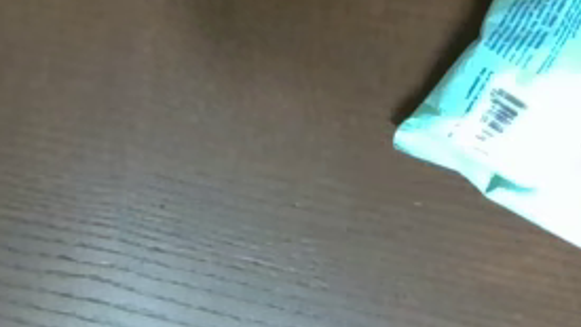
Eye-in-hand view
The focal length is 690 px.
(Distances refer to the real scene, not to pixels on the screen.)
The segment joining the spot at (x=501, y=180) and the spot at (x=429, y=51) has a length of 5.5cm.
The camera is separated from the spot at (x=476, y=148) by 24.9cm.
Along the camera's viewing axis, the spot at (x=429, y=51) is 26.2cm out.
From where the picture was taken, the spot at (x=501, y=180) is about 25.6cm away.
